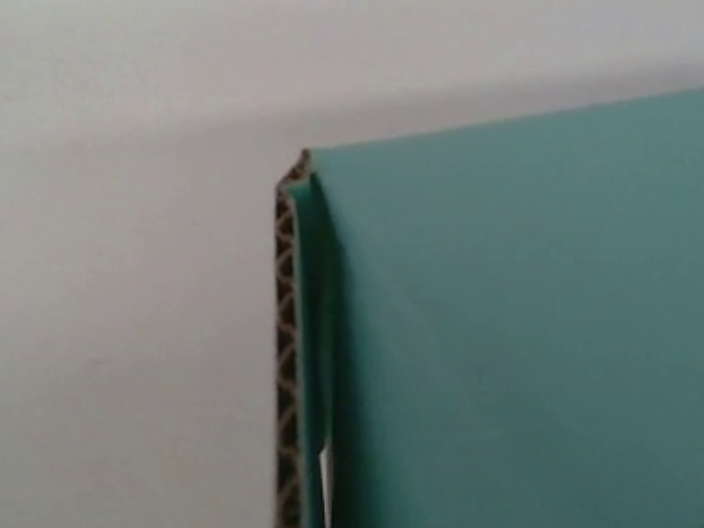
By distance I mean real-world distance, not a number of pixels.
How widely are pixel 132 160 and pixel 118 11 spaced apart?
4.3cm

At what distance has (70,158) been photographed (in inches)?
6.31

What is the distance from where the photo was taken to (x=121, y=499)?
0.425ft

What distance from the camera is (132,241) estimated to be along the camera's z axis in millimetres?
153

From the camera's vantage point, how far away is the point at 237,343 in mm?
146

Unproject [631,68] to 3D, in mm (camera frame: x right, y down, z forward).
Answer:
(73, -51, 195)

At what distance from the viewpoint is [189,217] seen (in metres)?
0.158

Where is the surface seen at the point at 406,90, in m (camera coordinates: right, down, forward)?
(0.013, -0.042, 0.181)

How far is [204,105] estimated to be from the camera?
171mm

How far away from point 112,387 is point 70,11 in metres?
0.097

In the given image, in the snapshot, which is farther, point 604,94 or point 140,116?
point 604,94

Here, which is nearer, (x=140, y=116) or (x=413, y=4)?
(x=140, y=116)

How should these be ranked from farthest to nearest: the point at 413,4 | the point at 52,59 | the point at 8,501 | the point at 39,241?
the point at 413,4 > the point at 52,59 > the point at 39,241 > the point at 8,501

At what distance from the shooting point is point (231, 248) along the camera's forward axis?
156 millimetres

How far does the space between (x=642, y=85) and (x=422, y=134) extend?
6.6 centimetres

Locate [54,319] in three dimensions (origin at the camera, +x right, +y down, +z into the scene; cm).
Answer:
(-6.0, 1.1, 14.3)

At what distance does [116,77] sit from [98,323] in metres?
0.062

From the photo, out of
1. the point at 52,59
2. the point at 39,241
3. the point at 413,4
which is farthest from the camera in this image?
the point at 413,4

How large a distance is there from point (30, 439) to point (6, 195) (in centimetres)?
5.4

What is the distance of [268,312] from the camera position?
0.150m

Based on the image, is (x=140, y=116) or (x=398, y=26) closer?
(x=140, y=116)

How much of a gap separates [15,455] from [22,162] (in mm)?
65

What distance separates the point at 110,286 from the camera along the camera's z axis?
0.486 feet
